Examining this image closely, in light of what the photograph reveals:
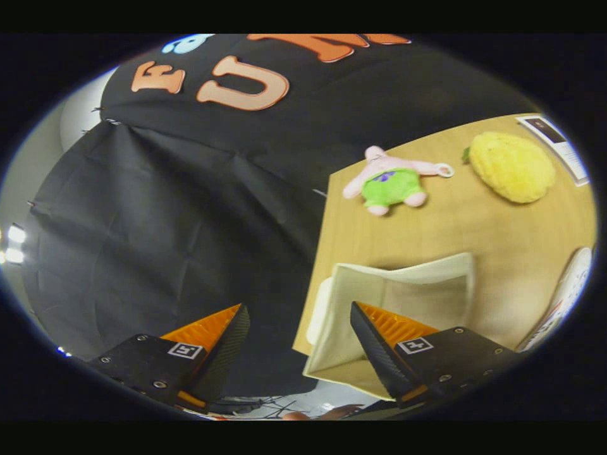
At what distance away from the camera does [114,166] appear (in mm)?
391

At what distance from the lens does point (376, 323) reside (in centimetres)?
10.3

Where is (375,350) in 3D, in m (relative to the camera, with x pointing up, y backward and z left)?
(-0.064, -0.088, -0.042)

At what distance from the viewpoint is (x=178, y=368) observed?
0.169 feet

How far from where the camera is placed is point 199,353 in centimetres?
6.5

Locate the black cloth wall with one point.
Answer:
(171, 221)

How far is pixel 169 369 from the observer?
49mm

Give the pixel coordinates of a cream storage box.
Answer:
[392,304]

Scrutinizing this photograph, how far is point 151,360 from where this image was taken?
5.0 centimetres

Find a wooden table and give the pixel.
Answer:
(493, 214)

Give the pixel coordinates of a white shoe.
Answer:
[566, 297]

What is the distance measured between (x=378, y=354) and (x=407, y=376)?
0.030 meters

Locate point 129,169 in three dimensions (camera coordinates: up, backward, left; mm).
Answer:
(206, -424, 521)

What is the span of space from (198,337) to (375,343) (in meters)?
0.095

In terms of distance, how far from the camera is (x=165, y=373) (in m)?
0.046

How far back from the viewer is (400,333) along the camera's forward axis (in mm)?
89

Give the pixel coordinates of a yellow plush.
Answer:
(511, 166)
